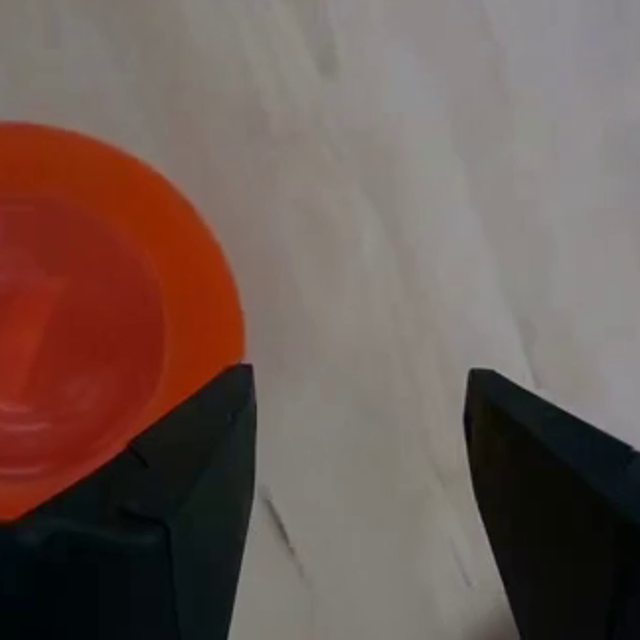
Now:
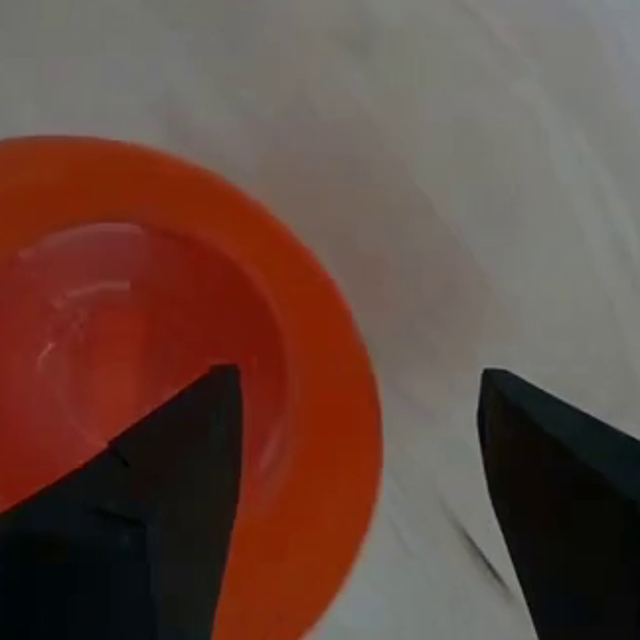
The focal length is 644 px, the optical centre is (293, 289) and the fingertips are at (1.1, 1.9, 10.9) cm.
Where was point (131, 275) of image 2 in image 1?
[38, 254]
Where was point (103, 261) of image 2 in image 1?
[18, 239]
